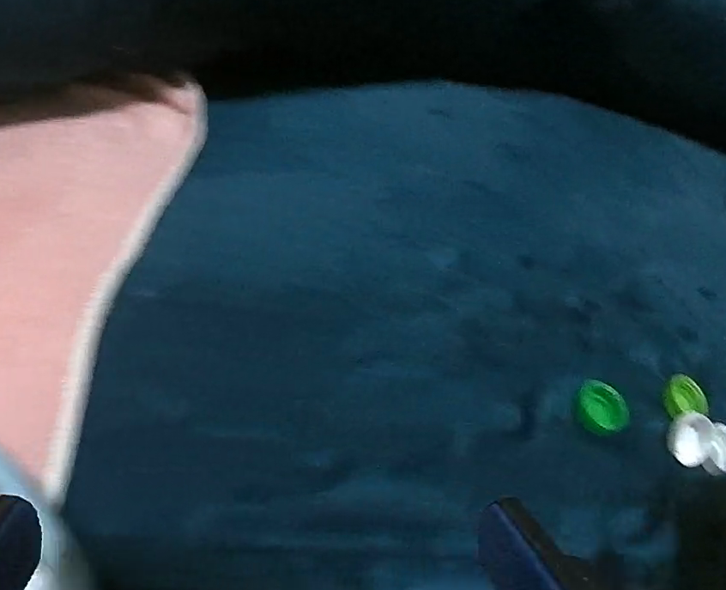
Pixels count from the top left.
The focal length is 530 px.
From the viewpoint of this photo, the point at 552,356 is 11.6 in away.
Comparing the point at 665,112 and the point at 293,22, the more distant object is the point at 665,112.
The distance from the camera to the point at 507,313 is 12.3 in.
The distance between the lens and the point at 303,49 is 16.1 in.
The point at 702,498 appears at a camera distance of 9.7 in.
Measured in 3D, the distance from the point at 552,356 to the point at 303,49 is 12.1 in.
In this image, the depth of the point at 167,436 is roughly 9.0 in.
